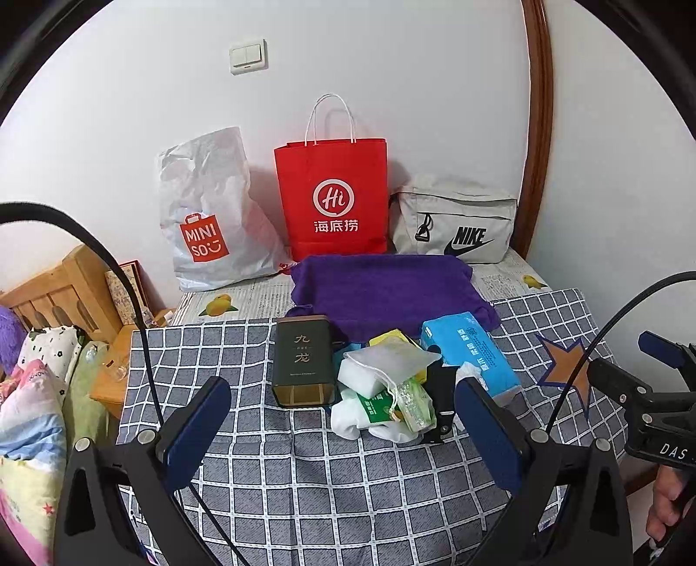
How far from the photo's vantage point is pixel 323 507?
0.764 ft

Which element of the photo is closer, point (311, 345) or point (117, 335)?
point (311, 345)

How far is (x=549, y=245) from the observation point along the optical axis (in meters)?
0.65

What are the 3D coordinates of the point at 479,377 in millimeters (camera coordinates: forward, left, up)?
(289, -166, -92)

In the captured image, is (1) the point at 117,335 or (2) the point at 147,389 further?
(1) the point at 117,335

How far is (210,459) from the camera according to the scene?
0.893 feet

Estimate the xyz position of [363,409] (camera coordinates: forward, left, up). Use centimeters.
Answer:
(28.6, -2.3, -12.0)

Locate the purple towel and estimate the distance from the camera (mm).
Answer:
[387,292], 526 mm

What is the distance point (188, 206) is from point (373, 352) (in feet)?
1.36

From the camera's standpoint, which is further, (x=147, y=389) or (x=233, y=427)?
(x=147, y=389)

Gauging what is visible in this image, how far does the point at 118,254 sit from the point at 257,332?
26.44 inches

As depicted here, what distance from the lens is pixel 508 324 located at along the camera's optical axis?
44.2cm

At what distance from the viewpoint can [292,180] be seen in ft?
1.66

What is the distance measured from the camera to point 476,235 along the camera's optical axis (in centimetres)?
56.0

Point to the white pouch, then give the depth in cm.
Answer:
(387,366), 29.6 cm

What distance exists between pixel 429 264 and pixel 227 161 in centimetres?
46.6

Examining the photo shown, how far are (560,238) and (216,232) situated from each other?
0.91m

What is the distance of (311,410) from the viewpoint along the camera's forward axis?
345 mm

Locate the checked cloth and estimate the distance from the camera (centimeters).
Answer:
(348, 479), 26.8 centimeters

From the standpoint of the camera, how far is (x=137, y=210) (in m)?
0.58
